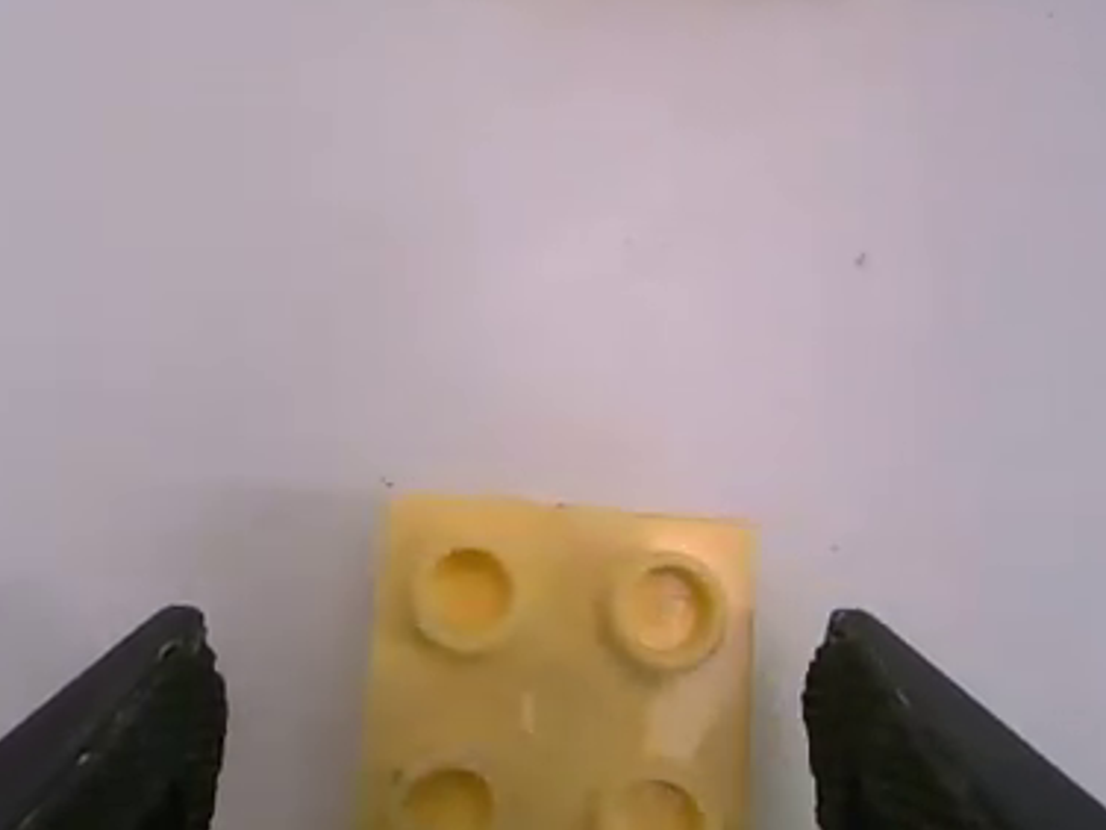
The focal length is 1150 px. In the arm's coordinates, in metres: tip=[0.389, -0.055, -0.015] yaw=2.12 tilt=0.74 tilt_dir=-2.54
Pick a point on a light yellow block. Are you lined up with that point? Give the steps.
Light yellow block: pixel (554, 725)
Where the gripper would land if lowered straight down: (510, 675)
Error right in the image ~ 0.003 m
Error up in the image ~ -0.004 m
Image right, in the arm's axes = (cos(yaw), sin(yaw)) = (cos(2.12), sin(2.12)) = (-0.522, 0.853)
Image up, in the arm's axes = (-sin(yaw), cos(yaw)) = (-0.853, -0.522)
Move = error right * image right + error up * image up = 0.003 * (-0.522, 0.853) + (-0.004) * (-0.853, -0.522) = (0.002, 0.005) m
Target = tip + move = (0.389, -0.055) + (0.002, 0.005) = (0.391, -0.050) m
Length of the move = sqrt(0.002**2 + 0.005**2) = 0.005 m
Lined up (within 0.02 m)? 0.005 < 0.02, so yes
